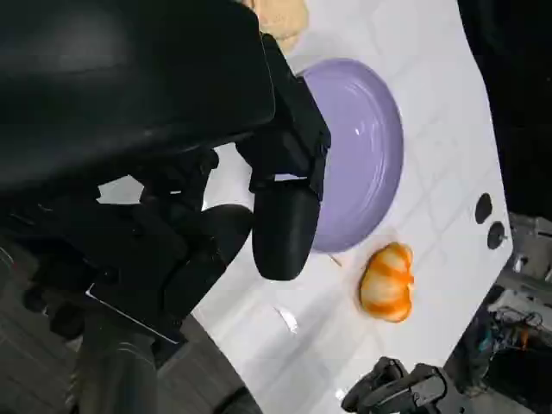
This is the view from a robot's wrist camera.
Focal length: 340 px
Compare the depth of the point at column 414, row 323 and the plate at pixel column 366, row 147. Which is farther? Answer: The point at column 414, row 323 lies farther out.
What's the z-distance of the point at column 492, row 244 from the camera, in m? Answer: Around 0.647m.
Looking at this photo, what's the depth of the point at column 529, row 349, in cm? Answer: Depth: 181.4cm.
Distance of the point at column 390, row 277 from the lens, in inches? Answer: Looks like 16.6in.
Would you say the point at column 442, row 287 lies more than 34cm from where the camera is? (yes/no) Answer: yes
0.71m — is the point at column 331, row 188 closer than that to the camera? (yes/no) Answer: yes
